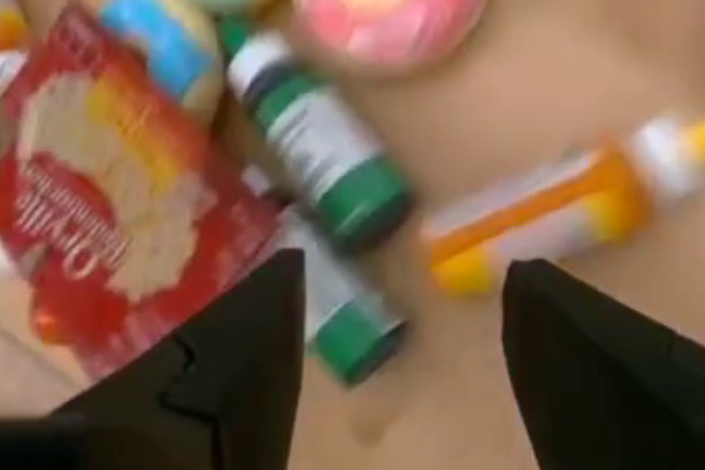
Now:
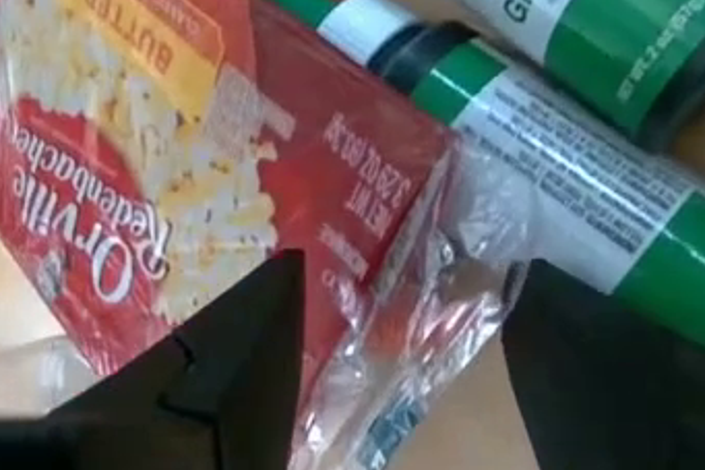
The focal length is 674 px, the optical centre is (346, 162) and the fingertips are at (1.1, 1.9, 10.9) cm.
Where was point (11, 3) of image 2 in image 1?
[50, 97]
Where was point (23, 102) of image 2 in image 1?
[42, 154]
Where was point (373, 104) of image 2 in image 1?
[254, 201]
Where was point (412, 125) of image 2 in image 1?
[268, 212]
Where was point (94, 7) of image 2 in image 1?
[111, 118]
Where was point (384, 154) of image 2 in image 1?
[255, 222]
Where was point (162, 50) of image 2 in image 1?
[150, 152]
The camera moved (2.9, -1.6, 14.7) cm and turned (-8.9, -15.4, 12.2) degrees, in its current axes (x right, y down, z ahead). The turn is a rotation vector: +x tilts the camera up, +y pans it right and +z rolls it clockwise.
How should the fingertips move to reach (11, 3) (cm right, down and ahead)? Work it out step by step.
Same point in image 1: (50, 97)
Lens distortion: small
With the camera's turn undone = (50, 97) rotated by (8.9, 15.4, -12.2) degrees = (226, 41)
Disparity in x = 226 − 11 = 215 px
Pixels from centre = 226 − 346 = -120 px
Depth = (focal length × move right − pixels from centre × move ahead) / disparity = (674 × 2.9 − (-120) × 14.7) / 215 = (1954.6 − (-1764)) / 215 = 3718.6 / 215 = 17.3 cm
Right of the camera = (x − centre x) × depth / focal length = (11 − 346) × 17.3 / 674 = -8.6 cm
Down from the camera = (y − centre y) × depth / focal length = (3 − 162) × 17.3 / 674 = -4.1 cm
Offset = (right, down, depth) − fingertips = (-8.6, -4.1, 17.3) − (1.1, 1.9, 10.9) = (-9.7, -6.0, 6.4) cm
Between the fingers? no
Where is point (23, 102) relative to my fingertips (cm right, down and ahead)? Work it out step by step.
Same point in image 1: (42, 154)
Lens distortion: small
With the camera's turn undone = (42, 154) rotated by (8.9, 15.4, -12.2) degrees = (232, 95)
Disparity in x = 232 − 23 = 209 px
Pixels from centre = 232 − 346 = -114 px
Depth = (focal length × move right − pixels from centre × move ahead) / disparity = (674 × 2.9 − (-114) × 14.7) / 209 = (1954.6 − (-1675.8)) / 209 = 3630.4 / 209 = 17.4 cm
Right of the camera = (x − centre x) × depth / focal length = (23 − 346) × 17.4 / 674 = -8.3 cm
Down from the camera = (y − centre y) × depth / focal length = (102 − 162) × 17.4 / 674 = -1.5 cm
Offset = (right, down, depth) − fingertips = (-8.3, -1.5, 17.4) − (1.1, 1.9, 10.9) = (-9.4, -3.4, 6.5) cm
Between the fingers? no
